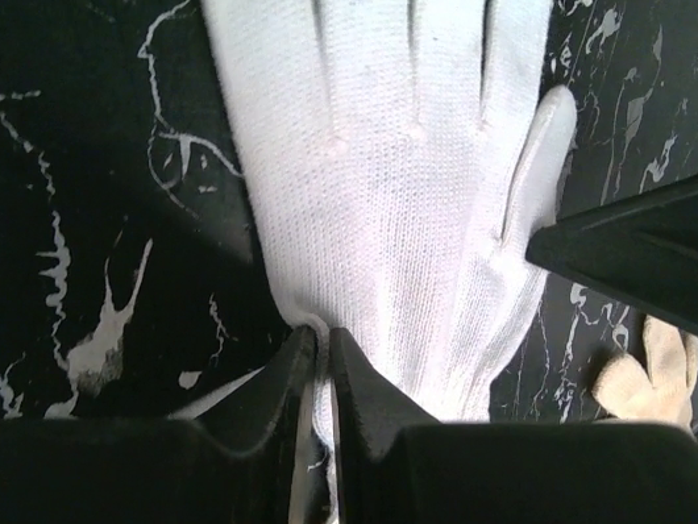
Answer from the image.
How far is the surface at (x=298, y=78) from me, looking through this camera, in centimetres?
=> Roughly 12.1 cm.
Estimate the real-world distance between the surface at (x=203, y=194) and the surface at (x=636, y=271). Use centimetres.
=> Roughly 14.8 cm.
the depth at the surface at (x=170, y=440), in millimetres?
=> Roughly 32 mm.
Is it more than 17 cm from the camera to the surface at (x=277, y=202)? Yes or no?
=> No.
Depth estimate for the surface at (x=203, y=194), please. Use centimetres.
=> Roughly 12.0 cm.
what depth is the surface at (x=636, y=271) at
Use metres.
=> Roughly 0.182 m.
